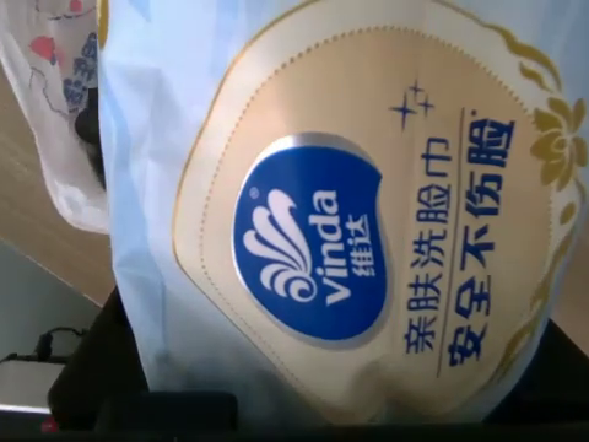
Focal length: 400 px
What distance is the surface at <19, 182> from the camera at (centimeters)? Number only. 39.8
What distance is the surface at <27, 197> from the camera at (centimeters)? Number only. 39.7
What distance is the surface at <10, 188> from the camera at (centimeters)? Number only. 39.5
What distance is the surface at <97, 248> from the camera at (centimeters)? Number only. 40.3
